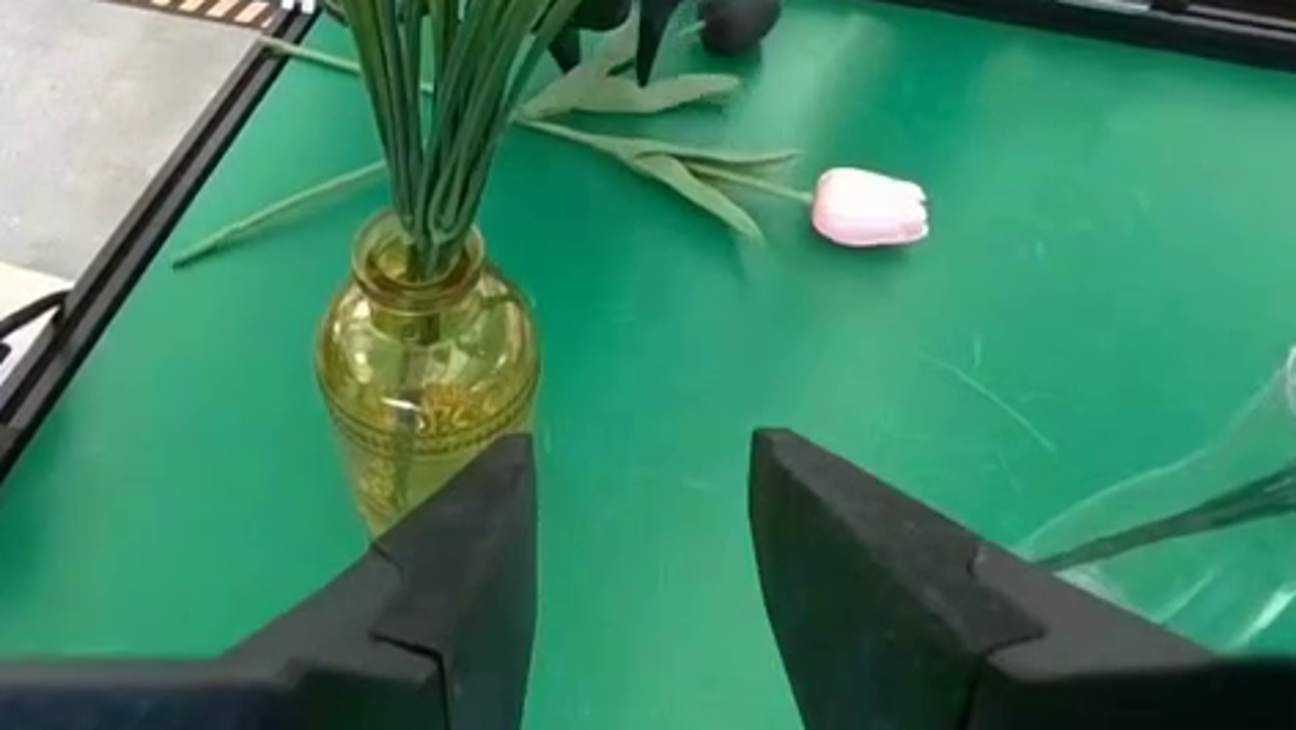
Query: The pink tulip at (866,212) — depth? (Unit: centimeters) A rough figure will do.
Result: 41
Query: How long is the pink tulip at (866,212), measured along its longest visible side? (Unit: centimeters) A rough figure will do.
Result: 5
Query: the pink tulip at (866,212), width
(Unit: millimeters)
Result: 33
